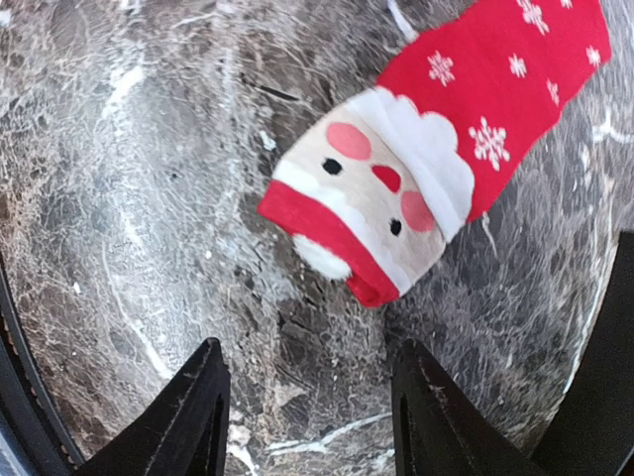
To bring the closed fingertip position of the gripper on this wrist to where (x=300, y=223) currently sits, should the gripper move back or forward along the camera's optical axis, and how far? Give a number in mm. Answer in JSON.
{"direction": "forward", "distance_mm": 44}

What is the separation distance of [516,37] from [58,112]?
22.5cm

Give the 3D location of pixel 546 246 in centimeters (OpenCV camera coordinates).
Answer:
(13.8, 0.4, 16.3)

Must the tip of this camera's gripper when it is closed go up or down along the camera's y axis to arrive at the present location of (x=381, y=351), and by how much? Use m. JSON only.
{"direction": "down", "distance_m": 0.024}

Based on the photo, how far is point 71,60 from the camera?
0.110m

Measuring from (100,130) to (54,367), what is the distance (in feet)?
0.380

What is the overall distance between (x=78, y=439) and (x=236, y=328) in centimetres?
11.9

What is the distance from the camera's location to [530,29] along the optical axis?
0.441ft

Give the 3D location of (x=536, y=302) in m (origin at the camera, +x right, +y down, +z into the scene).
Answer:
(0.136, 0.038, 0.168)

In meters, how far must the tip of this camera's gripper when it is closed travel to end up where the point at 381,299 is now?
0.065

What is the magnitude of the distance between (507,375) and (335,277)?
138 mm

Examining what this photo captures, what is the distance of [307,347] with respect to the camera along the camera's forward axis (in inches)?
5.78

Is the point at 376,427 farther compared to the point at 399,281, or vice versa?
the point at 376,427

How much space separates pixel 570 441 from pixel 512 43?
0.270m

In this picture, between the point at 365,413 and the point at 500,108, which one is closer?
the point at 500,108

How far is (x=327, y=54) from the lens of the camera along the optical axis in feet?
0.423

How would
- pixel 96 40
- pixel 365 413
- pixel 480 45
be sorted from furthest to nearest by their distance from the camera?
pixel 365 413 > pixel 480 45 > pixel 96 40

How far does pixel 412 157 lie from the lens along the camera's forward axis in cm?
13.1

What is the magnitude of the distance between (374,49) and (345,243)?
87 millimetres

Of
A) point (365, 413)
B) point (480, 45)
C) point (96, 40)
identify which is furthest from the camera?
point (365, 413)

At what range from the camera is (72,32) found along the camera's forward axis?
0.353 feet

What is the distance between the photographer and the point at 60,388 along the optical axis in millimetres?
130

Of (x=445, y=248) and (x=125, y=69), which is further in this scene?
(x=445, y=248)

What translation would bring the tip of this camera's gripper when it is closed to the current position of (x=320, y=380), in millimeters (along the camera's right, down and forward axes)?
(5, 36, 70)

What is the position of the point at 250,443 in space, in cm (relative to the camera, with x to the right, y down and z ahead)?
(-2.9, 10.4, 15.0)

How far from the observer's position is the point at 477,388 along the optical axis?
0.556ft

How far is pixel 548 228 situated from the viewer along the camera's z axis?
0.162m
